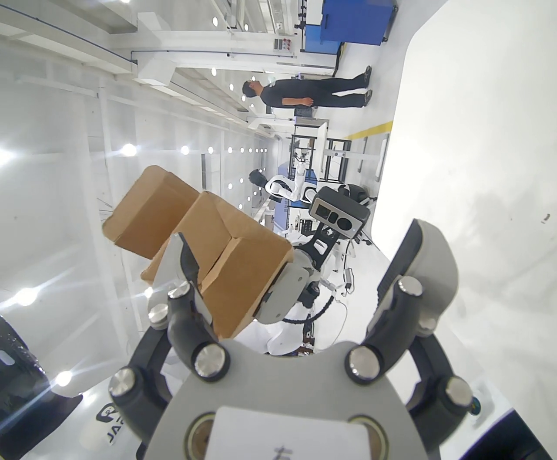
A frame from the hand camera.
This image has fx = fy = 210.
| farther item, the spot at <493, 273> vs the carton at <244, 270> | spot at <493, 273> |
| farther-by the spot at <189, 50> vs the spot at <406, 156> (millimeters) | 3438 |
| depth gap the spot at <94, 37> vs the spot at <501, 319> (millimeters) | 2912 |
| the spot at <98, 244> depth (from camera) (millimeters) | 3722 |
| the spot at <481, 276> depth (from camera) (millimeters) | 292 |
